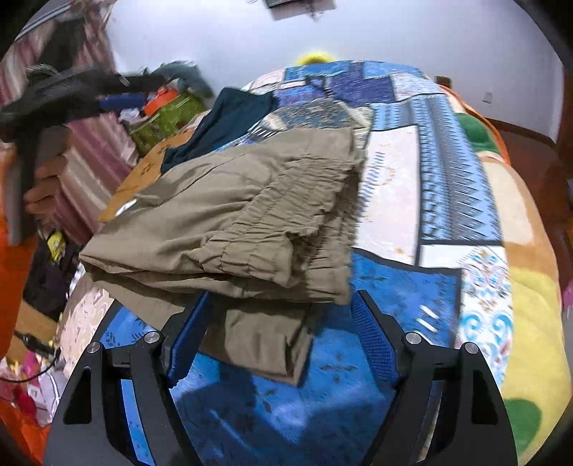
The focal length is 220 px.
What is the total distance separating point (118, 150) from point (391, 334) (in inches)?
82.09

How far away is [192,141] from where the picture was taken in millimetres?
498

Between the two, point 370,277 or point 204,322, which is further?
point 370,277

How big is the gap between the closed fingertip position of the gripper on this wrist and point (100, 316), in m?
0.16

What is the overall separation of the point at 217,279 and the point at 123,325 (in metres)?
0.09

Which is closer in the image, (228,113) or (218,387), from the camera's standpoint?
(218,387)

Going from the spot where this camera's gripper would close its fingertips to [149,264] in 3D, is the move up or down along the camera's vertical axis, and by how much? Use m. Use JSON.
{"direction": "up", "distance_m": 0.020}

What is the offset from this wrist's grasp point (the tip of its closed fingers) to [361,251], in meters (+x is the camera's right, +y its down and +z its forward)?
(0.072, -0.025, 0.060)

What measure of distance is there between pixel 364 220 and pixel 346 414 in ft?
0.59

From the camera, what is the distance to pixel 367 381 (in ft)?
0.32

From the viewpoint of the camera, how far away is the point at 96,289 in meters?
0.15

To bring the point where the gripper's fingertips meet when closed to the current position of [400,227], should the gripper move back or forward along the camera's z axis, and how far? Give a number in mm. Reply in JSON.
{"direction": "forward", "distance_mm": 62}

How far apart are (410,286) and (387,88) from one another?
1.756 feet

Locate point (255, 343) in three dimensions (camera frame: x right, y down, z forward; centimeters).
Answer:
(-1.3, 5.8, 11.1)

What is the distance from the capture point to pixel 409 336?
0.07 meters

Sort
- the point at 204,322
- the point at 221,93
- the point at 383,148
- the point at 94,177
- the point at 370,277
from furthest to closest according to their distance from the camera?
the point at 94,177
the point at 221,93
the point at 383,148
the point at 370,277
the point at 204,322

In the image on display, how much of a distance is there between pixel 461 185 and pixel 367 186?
121 millimetres

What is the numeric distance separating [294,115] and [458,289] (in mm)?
396

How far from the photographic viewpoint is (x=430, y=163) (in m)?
0.22

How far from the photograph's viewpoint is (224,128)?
508 millimetres

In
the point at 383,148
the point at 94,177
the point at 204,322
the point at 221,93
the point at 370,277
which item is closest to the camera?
the point at 204,322

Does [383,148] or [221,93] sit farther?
[221,93]

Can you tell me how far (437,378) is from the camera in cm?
5.5

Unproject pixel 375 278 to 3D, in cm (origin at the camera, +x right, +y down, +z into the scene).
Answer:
(7.5, 3.2, 16.0)

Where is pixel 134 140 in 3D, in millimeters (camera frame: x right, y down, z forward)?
(-1282, -855, 1500)

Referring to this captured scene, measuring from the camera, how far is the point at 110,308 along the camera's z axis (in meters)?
0.14

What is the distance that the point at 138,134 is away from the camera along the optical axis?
142.6 cm
